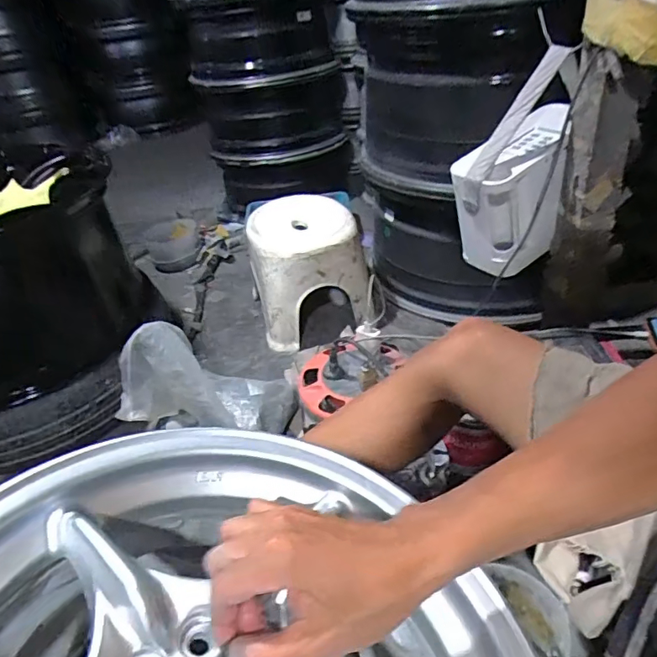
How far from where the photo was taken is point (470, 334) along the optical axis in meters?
0.595

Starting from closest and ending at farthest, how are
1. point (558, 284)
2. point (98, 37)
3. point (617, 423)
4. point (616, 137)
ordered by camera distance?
point (617, 423) < point (616, 137) < point (558, 284) < point (98, 37)

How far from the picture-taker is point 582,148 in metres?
0.628

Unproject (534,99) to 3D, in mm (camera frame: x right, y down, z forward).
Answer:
(256, -284, 629)

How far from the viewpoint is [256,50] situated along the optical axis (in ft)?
3.864

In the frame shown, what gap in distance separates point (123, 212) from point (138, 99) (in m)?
0.596

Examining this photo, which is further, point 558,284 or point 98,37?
point 98,37

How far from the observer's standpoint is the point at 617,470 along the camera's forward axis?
31.5 centimetres

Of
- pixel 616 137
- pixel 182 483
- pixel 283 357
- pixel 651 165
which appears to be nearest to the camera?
pixel 182 483

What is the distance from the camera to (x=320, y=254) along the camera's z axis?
0.960 m

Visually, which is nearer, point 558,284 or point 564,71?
point 564,71

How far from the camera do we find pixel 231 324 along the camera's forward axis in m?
1.147

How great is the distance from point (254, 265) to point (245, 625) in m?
0.766

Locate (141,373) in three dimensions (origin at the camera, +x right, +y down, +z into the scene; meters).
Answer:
(-0.281, 0.068, 0.763)

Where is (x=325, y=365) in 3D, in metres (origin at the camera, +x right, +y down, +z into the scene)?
(-0.005, 0.062, 0.861)

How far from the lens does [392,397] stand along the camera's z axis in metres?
0.628

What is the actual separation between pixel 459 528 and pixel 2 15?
1.938 m

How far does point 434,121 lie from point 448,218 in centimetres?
16.4

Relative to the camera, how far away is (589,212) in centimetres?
66.7

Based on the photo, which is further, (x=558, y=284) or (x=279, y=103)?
(x=279, y=103)

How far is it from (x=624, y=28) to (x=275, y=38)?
84.6cm

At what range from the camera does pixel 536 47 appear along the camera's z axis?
750mm

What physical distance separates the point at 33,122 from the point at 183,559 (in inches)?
85.46
